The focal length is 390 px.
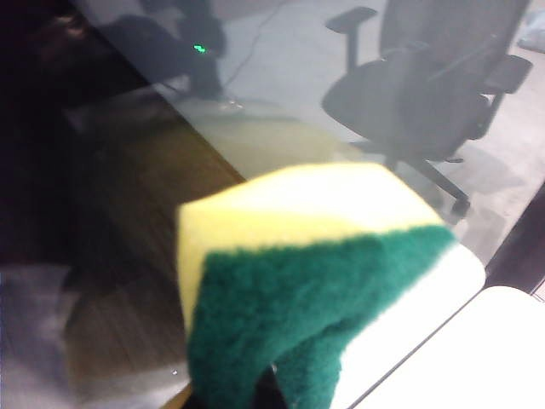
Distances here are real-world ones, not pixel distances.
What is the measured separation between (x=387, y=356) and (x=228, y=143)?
0.461m

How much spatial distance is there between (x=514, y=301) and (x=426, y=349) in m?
0.151

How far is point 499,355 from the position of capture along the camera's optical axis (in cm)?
45.9

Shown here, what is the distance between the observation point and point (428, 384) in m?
0.433

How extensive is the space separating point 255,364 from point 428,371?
433mm

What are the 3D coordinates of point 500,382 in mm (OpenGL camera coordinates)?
(248, -199, -437)

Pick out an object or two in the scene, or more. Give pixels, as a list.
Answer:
- sponge (315, 282)

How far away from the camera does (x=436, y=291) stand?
0.496 m

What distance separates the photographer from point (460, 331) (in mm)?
480

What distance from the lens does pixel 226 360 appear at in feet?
0.256

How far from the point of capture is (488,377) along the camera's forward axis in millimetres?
441

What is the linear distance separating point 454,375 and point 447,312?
74 mm

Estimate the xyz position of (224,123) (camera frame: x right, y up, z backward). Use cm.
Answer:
(-11.0, 16.1, -76.5)

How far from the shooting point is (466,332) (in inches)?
18.84

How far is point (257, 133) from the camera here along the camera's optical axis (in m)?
0.748
